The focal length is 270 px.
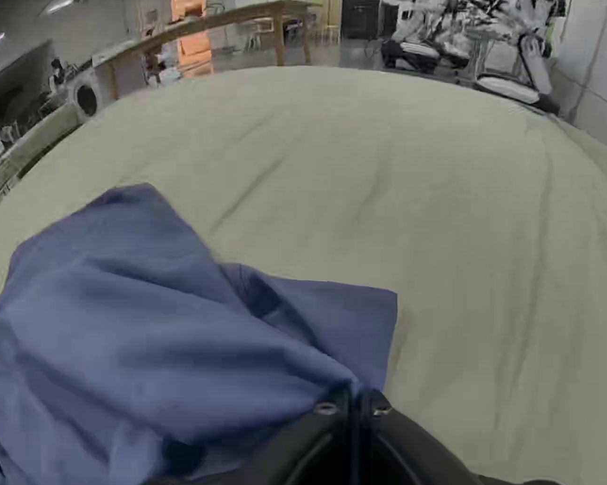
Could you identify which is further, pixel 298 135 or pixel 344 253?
pixel 298 135

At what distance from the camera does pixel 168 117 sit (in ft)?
2.12

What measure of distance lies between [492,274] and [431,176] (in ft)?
0.54

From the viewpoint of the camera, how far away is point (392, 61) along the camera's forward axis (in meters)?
2.73

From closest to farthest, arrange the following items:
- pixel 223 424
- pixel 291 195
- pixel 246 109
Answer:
pixel 223 424 < pixel 291 195 < pixel 246 109

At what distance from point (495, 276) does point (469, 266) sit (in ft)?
0.09

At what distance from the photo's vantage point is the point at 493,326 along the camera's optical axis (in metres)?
0.17

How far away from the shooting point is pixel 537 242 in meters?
0.22

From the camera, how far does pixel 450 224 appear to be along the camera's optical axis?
250mm

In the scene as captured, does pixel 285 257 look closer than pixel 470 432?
No

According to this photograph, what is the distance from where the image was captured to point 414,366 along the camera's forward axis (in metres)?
0.16

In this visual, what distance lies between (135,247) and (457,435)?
0.981 ft

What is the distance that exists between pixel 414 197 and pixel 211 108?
1.897ft

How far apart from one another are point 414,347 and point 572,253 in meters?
0.25

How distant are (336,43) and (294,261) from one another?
22.544ft

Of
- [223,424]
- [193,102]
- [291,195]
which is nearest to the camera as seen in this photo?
[223,424]

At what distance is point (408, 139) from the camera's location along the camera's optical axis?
15.60 inches

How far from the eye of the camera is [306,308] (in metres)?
0.16

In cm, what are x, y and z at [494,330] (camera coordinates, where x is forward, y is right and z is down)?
(16.4, 14.8, 6.6)

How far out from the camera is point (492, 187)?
296 millimetres

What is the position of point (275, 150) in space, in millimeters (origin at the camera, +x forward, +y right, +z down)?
(391, -45, -137)

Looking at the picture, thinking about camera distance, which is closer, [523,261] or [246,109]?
[523,261]

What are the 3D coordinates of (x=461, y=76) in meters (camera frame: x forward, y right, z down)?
(2.869, 2.033, -2.441)
